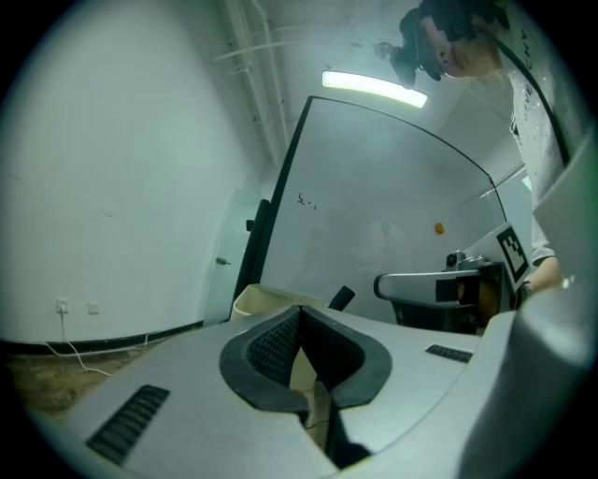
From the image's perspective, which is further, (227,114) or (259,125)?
(259,125)

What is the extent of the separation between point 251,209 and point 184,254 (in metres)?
1.330

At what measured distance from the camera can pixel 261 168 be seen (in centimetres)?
251.5

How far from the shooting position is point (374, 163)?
0.344 m

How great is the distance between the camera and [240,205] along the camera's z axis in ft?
6.883

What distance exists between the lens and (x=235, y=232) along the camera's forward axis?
6.742ft

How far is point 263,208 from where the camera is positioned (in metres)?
0.282

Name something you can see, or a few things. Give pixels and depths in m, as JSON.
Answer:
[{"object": "tray", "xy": [266, 302], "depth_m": 0.191}]

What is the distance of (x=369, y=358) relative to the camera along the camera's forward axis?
0.154ft

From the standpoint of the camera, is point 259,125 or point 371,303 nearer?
point 371,303

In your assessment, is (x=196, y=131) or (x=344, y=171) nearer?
(x=344, y=171)

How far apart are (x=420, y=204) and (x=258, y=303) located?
459 mm

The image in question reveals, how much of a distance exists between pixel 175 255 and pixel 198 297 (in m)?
0.677

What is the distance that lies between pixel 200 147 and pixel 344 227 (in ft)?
5.647

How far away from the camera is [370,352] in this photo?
0.051 meters

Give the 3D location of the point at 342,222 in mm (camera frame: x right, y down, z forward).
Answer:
(93, -34, 289)

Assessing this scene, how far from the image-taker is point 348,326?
0.076 meters

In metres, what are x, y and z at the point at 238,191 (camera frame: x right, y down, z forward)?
(-0.915, -0.722, 2.003)
